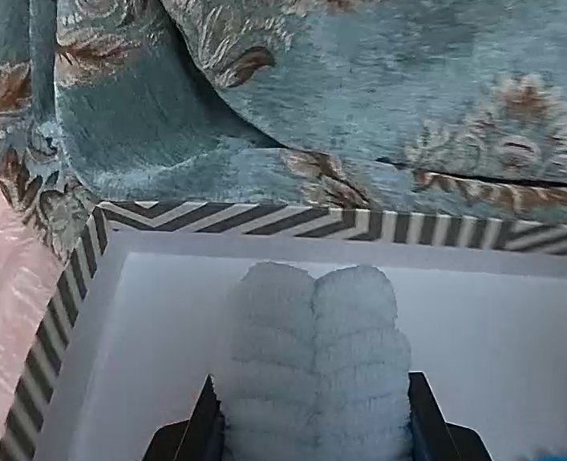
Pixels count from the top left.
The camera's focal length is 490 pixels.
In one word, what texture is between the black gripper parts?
fluffy
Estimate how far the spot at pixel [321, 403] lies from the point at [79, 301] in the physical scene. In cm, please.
13.9 cm
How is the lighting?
dim, with a cool tint
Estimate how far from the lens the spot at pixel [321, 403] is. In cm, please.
9.6 cm
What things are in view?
patterned blue fabric, striped-edged white tray, pale fluffy ridged item, black gripper parts, pink material
